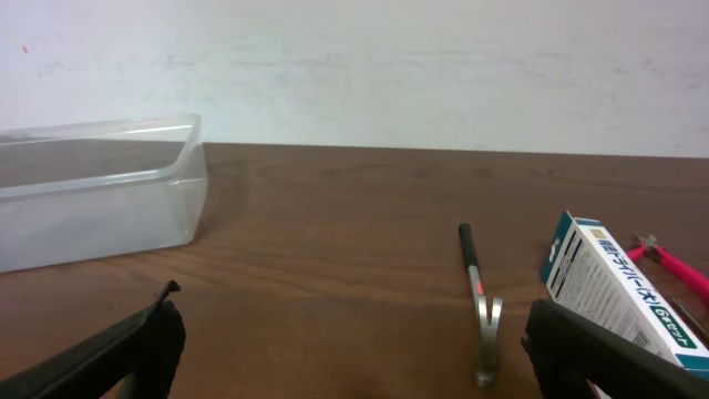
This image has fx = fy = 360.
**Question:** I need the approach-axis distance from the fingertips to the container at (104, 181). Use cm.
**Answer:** 22.8 centimetres

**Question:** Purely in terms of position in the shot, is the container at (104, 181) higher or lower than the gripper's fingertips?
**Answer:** higher

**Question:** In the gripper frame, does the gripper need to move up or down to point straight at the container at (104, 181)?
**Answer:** down

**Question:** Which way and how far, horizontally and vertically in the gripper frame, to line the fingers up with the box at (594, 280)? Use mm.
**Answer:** right by 176 millimetres, down by 92 millimetres

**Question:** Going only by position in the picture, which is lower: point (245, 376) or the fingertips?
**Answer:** point (245, 376)

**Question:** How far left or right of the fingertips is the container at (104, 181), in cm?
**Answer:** left by 22.6 centimetres

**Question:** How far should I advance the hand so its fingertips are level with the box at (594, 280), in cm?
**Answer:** 14.1 centimetres

